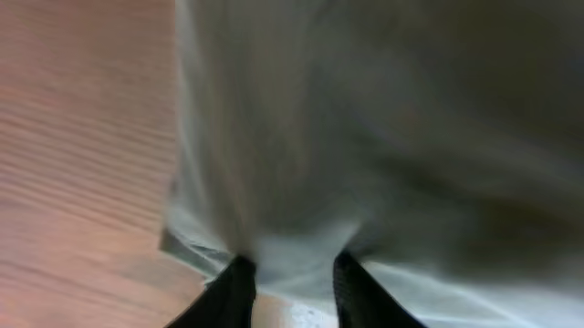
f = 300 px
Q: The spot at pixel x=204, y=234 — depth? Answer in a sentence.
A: Along the camera's viewing axis, the spot at pixel x=204, y=234 is 14.1 centimeters out.
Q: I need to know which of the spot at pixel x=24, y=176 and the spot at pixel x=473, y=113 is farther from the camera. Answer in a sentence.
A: As for the spot at pixel x=24, y=176 and the spot at pixel x=473, y=113, the farther away is the spot at pixel x=24, y=176.
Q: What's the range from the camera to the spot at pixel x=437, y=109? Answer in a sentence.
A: The estimated depth of the spot at pixel x=437, y=109 from the camera is 9.2 centimeters.
